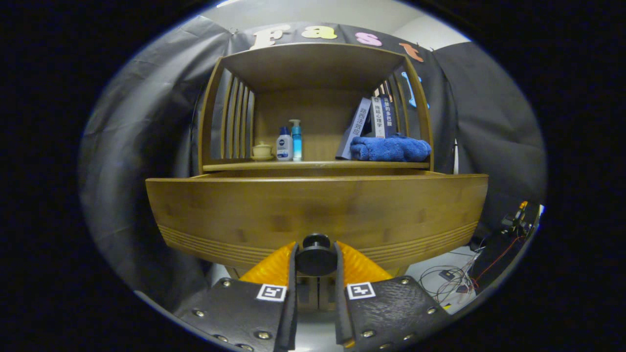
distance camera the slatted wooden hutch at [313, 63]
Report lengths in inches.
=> 14.9 in
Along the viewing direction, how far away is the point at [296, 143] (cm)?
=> 56.9 cm
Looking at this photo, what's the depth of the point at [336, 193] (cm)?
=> 14.8 cm
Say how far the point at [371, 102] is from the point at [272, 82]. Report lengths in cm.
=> 39.0 cm
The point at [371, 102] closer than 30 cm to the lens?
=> No
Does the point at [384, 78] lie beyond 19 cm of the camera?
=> Yes
